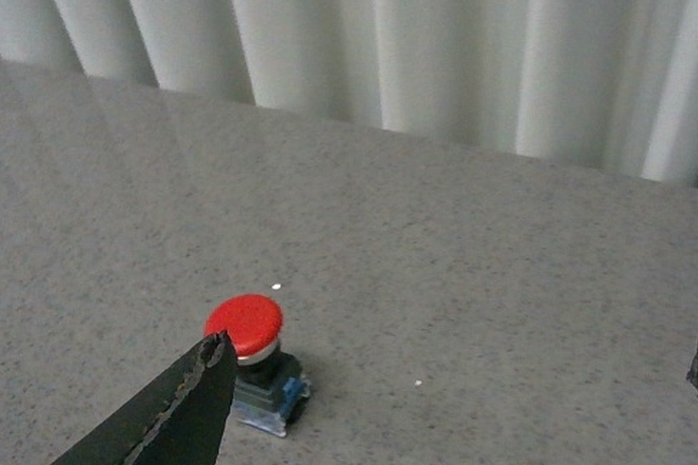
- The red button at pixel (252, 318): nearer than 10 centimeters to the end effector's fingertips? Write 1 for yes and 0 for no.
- 0
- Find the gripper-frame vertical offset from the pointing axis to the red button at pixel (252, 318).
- down 11.2 centimeters
